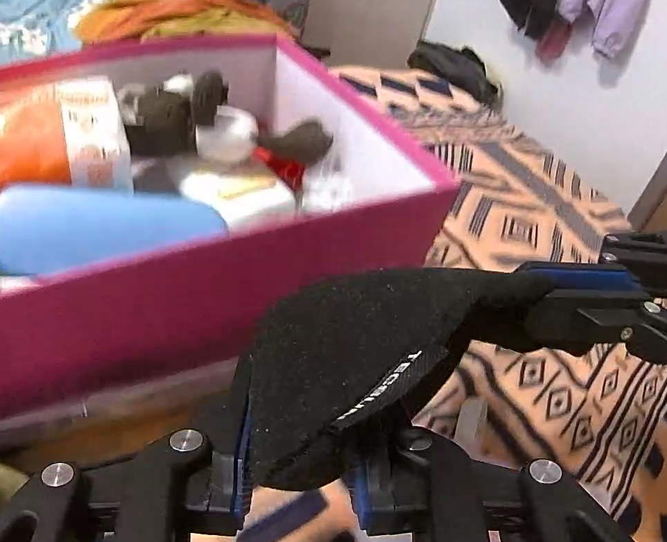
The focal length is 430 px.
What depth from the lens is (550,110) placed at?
137.1cm

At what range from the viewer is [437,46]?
56.54 inches

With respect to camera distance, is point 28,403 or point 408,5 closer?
point 28,403

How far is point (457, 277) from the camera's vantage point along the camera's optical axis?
10.0 centimetres

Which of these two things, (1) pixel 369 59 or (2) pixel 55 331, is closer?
(2) pixel 55 331

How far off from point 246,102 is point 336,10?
81.46 inches

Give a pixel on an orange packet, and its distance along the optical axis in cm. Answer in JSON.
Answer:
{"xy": [15, 150], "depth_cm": 18.7}

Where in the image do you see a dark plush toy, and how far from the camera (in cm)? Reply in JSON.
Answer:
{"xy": [175, 109], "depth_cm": 27.0}

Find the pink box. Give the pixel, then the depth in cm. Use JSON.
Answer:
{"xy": [133, 325], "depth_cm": 16.6}

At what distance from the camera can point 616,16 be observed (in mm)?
938

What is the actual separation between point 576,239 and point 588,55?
119.2cm

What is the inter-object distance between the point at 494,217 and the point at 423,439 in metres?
0.38

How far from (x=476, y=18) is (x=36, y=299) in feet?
5.95

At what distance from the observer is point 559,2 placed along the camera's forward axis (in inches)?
41.23

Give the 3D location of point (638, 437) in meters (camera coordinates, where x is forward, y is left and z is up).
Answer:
(0.266, -0.253, -0.138)

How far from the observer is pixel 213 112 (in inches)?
10.77

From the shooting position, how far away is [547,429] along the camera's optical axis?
0.26 m

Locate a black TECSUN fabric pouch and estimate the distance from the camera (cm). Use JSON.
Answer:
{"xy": [368, 353], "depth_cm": 8.4}

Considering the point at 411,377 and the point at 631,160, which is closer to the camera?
the point at 411,377

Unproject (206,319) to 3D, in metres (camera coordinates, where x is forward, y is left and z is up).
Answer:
(0.190, 0.058, -0.023)

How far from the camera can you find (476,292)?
9.9cm

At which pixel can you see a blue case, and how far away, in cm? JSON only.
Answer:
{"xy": [98, 227], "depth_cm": 20.8}
